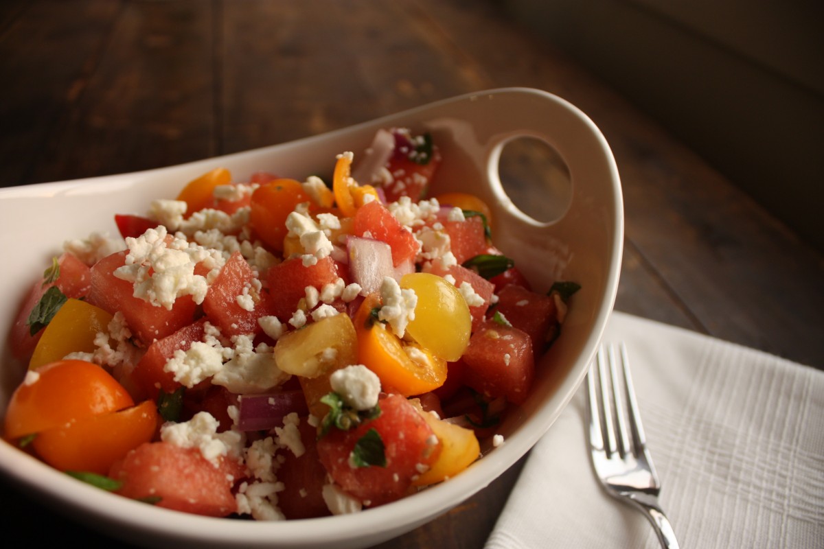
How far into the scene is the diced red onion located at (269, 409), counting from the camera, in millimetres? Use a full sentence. The diced red onion located at (269, 409) sits 254 millimetres from the camera.
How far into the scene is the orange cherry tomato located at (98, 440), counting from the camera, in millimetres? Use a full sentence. The orange cherry tomato located at (98, 440) sits 238 millimetres from the camera.
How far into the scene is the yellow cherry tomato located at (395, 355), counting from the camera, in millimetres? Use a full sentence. The yellow cherry tomato located at (395, 355) sits 252 millimetres from the camera.
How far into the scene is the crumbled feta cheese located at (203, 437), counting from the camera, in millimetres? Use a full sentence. The crumbled feta cheese located at (203, 437) sits 240 millimetres from the camera.
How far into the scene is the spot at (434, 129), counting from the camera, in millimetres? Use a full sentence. The spot at (434, 129) sits 366 millimetres from the camera.
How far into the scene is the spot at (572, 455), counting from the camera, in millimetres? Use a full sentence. The spot at (572, 455) sits 313 millimetres from the camera.
